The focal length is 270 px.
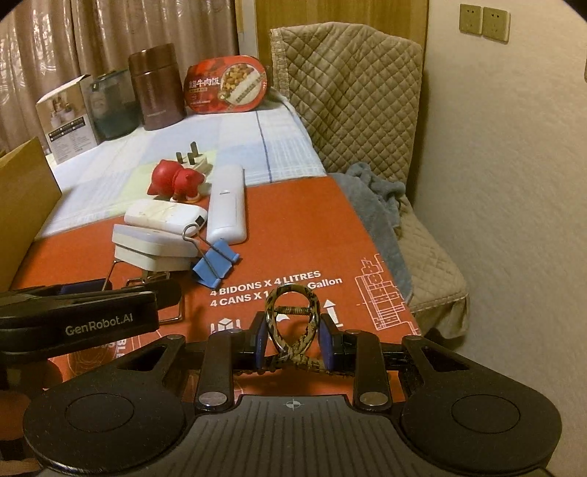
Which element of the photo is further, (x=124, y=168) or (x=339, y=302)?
(x=124, y=168)

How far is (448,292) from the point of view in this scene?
587 millimetres

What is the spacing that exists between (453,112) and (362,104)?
269 mm

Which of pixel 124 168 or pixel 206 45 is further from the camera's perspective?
pixel 206 45

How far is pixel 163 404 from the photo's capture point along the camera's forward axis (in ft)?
0.167

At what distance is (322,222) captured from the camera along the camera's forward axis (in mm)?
277

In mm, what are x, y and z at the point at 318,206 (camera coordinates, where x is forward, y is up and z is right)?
(296, 51, 28)

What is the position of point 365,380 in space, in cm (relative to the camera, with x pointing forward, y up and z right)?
(6.5, -3.3, 1.9)

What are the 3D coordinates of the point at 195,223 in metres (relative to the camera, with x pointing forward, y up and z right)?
(0.268, 0.030, -0.099)

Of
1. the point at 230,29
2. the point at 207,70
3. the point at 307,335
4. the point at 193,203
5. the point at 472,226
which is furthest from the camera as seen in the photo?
the point at 230,29

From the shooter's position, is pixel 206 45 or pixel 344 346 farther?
pixel 206 45

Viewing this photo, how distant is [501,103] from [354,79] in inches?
15.02

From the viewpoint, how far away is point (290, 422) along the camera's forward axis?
0.050m

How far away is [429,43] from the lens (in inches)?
22.38

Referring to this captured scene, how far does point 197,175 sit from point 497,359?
0.861 metres

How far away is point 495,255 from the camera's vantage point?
0.582 meters

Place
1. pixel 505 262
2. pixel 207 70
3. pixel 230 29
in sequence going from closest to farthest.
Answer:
pixel 207 70, pixel 505 262, pixel 230 29

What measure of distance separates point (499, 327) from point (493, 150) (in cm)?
47.0

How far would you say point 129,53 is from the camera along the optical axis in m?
0.995

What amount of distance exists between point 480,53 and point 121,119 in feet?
2.929

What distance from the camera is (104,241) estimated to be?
0.907 ft

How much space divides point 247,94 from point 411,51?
0.473 m

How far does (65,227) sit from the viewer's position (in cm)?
30.4
